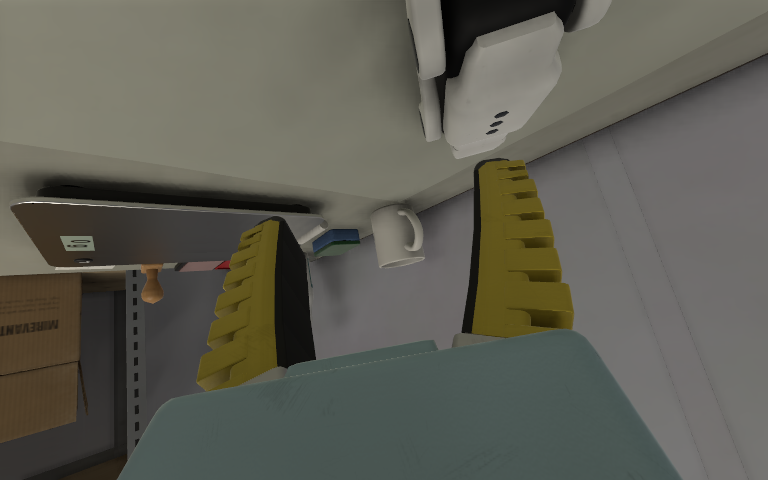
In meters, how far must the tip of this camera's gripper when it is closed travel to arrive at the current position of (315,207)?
0.323

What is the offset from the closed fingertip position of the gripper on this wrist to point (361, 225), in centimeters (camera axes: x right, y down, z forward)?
(-4.3, -1.9, 44.7)

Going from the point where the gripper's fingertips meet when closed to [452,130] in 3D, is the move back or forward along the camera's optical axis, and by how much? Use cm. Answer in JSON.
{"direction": "forward", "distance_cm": 5.1}

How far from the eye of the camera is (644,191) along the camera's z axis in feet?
1.158

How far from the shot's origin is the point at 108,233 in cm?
32.7

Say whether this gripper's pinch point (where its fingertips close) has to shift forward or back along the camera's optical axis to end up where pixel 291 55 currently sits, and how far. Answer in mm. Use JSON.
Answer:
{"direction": "forward", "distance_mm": 45}

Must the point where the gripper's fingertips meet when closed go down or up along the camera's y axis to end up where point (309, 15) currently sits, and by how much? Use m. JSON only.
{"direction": "up", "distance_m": 0.112}

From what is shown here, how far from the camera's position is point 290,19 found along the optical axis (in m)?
0.163

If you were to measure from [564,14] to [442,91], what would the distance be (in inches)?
2.76

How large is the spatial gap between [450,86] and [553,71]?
0.050 metres

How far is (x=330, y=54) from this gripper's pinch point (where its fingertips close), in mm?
123

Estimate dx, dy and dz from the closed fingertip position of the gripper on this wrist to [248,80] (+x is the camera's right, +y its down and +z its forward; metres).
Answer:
(-0.088, -0.095, 0.057)

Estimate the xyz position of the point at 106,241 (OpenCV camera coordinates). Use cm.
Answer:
(-32.2, 0.2, 34.7)

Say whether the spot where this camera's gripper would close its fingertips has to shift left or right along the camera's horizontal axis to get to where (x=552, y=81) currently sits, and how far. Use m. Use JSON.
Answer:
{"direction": "right", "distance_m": 0.086}

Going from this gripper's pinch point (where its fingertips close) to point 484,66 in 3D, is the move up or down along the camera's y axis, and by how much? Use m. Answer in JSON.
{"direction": "up", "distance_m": 0.068}

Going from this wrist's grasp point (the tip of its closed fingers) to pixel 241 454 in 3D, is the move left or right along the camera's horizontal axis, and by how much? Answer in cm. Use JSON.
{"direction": "left", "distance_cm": 2.1}

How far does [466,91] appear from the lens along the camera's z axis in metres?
0.153

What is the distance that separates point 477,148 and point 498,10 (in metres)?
0.129

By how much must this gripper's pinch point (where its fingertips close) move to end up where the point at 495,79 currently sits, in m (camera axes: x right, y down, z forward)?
(0.055, -0.068, 0.005)

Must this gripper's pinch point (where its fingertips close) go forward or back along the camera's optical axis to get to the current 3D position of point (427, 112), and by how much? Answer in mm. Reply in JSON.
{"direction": "forward", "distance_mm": 58}
